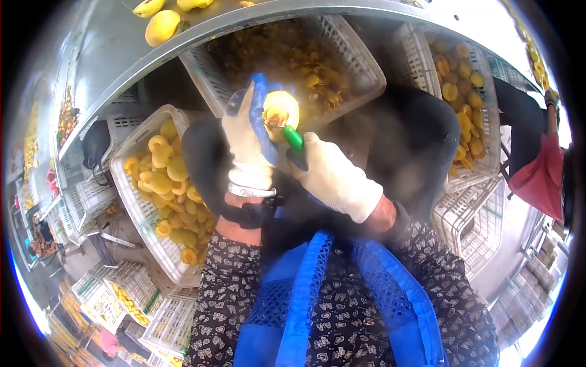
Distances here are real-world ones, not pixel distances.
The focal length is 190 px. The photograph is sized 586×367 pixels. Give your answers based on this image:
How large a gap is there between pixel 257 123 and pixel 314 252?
0.527 feet

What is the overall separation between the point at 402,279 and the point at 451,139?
0.20 meters

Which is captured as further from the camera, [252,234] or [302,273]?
[252,234]

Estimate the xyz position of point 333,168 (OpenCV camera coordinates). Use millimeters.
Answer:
(49, -25, 212)

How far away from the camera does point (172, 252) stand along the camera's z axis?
586mm

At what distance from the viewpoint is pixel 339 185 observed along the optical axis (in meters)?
0.21

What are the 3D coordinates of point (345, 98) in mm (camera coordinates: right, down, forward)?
(156, -262, 473)

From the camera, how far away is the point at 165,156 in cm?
37.8

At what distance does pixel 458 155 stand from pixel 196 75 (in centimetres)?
77.7

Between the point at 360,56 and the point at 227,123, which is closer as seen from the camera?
the point at 227,123

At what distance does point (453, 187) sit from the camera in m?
0.39

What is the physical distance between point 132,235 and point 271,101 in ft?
3.72

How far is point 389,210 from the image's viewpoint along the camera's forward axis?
21.0 centimetres

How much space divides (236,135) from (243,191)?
6.7cm

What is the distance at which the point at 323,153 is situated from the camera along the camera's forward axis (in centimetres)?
21.5

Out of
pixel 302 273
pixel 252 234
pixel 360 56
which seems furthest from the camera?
pixel 360 56

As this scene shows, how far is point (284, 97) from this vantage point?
0.721 ft

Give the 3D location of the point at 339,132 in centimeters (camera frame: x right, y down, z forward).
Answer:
(16.7, -19.9, 61.8)

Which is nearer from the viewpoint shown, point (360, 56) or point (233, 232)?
point (233, 232)

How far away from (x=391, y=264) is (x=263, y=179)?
0.592 feet

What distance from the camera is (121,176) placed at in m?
0.44

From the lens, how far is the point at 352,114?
22.94 inches

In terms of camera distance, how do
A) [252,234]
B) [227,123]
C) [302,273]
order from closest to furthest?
1. [302,273]
2. [227,123]
3. [252,234]
